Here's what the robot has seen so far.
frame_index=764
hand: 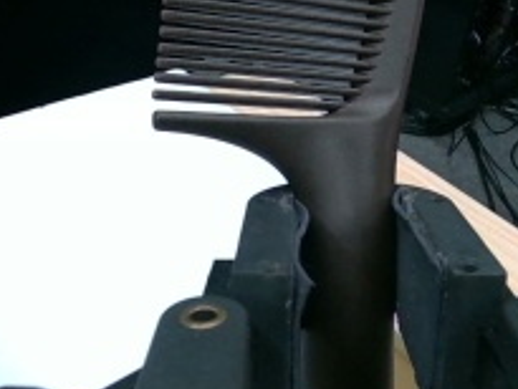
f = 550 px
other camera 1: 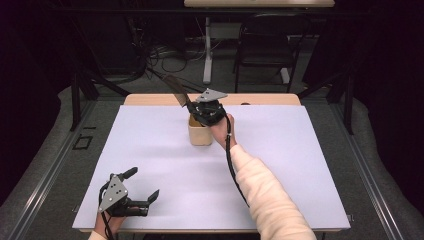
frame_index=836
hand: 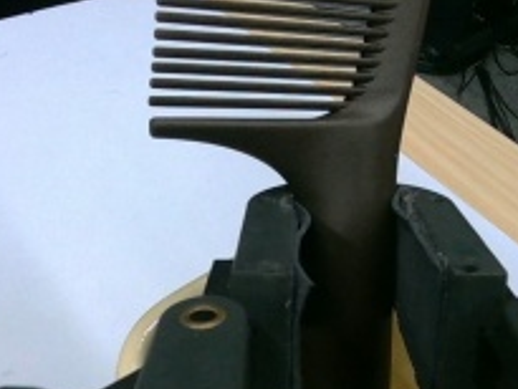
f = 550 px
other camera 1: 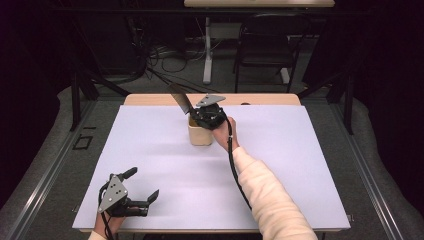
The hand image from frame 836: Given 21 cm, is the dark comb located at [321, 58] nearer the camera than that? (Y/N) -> Y
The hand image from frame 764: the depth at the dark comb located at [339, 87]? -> approx. 9.3 cm
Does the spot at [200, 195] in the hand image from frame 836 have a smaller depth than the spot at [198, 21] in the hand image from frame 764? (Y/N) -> N
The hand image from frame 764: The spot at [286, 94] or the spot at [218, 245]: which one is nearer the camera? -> the spot at [286, 94]
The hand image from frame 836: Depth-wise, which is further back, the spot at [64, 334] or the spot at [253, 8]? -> the spot at [64, 334]
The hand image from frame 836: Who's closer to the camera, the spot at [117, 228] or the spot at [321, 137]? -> the spot at [321, 137]
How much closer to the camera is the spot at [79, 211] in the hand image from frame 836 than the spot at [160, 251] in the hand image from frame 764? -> 4.4 cm
